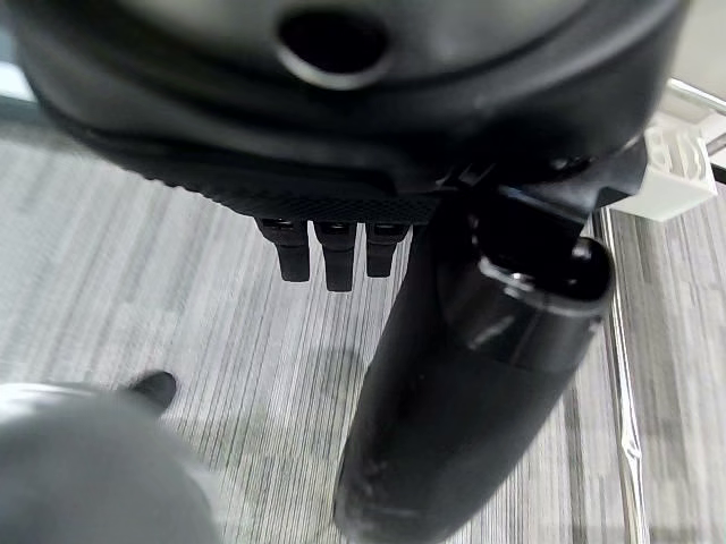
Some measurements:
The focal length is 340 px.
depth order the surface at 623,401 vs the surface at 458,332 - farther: surface at 623,401
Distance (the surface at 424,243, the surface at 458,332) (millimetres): 20
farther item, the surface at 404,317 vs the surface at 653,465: surface at 653,465
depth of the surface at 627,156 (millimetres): 62
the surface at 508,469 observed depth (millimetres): 84
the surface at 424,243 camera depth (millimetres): 73
